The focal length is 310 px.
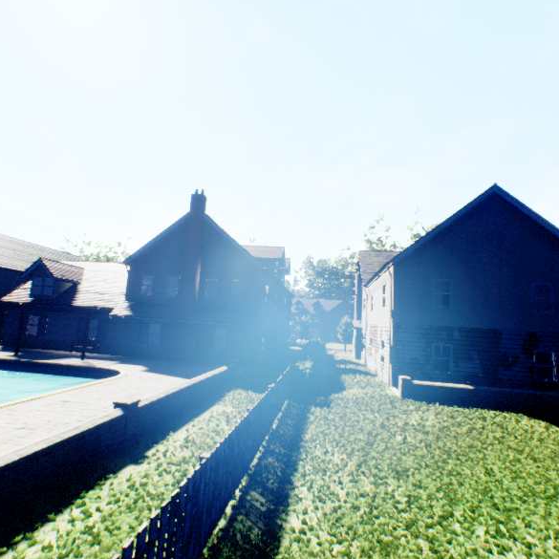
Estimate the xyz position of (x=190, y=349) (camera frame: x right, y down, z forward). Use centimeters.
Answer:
(-615, 487, 2117)

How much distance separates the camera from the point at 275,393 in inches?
374

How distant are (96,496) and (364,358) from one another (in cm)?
2377

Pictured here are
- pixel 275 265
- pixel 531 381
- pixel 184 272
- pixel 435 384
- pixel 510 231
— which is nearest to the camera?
pixel 435 384

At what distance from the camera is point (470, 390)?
13417mm

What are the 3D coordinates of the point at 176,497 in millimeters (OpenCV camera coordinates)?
(-1083, 2294, 3173)

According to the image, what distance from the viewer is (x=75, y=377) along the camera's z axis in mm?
17349

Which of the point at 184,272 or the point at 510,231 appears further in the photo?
the point at 184,272

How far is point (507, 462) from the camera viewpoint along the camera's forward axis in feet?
24.7

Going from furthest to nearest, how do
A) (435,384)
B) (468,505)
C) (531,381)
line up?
(531,381)
(435,384)
(468,505)

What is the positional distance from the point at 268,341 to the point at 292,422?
16.6m

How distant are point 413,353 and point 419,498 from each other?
1174 centimetres

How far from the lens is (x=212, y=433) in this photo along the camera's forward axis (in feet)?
27.5

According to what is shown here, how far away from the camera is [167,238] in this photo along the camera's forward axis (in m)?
23.4

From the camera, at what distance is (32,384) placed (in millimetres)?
17666

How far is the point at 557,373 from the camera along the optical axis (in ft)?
50.0

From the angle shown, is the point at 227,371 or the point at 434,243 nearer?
the point at 227,371

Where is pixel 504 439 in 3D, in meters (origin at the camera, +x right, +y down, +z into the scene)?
(6.89, 4.91, 9.13)

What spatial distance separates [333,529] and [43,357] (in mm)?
21567

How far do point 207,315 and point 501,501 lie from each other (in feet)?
59.3

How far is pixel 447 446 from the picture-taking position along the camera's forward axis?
833 centimetres

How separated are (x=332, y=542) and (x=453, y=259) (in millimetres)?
16113

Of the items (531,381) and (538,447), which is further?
(531,381)
